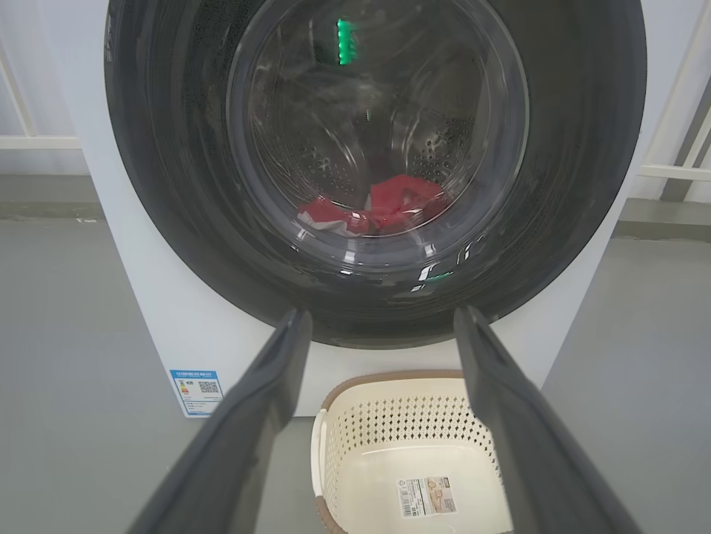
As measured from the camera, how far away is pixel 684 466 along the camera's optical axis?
53.3cm

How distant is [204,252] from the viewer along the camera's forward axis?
399mm

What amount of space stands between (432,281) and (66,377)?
70.5 centimetres

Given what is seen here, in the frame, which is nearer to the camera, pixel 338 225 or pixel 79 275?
pixel 338 225

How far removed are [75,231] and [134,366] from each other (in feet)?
2.075

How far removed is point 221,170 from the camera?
0.380 m

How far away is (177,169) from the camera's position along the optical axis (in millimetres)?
360

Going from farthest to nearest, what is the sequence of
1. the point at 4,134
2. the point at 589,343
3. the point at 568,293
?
the point at 4,134, the point at 589,343, the point at 568,293

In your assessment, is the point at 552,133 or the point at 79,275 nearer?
the point at 552,133

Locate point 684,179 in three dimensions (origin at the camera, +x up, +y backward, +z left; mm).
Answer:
(312, -1184, -1181)

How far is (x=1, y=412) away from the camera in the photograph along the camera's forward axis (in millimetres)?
629

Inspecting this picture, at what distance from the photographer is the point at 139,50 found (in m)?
0.296

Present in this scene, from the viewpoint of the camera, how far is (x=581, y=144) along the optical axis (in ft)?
1.045

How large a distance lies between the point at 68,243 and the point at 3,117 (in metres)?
0.378

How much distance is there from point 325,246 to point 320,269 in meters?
0.036

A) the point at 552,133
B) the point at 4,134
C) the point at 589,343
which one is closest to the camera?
the point at 552,133

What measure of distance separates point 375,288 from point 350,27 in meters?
0.278

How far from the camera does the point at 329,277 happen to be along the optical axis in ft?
1.407

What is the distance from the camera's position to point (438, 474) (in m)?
0.532

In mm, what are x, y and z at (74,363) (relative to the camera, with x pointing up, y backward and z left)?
(-184, -716, 536)

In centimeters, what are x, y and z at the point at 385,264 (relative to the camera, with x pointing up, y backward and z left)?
(0.3, -44.5, -3.7)

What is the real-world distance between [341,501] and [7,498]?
1.544 ft
